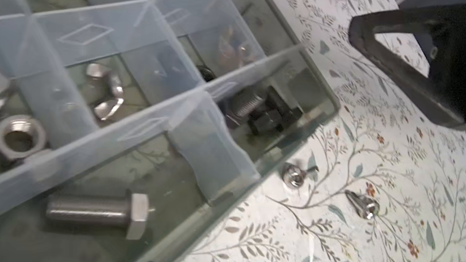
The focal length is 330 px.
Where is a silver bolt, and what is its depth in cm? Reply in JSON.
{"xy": [123, 212], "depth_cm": 17.3}
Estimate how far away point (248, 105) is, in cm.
25.6
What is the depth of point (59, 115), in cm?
16.2
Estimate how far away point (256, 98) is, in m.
0.250
